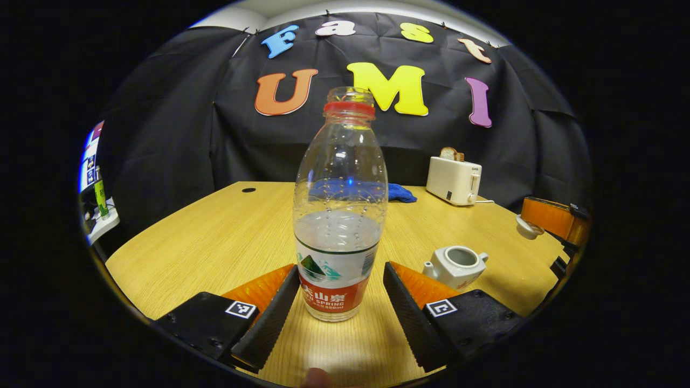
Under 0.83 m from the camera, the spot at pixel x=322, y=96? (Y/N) Y
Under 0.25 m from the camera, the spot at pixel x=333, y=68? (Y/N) N
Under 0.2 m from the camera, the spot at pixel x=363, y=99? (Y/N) Y
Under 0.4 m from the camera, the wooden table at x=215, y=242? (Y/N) Y
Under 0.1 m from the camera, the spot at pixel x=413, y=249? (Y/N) N
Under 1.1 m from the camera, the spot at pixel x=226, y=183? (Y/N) Y
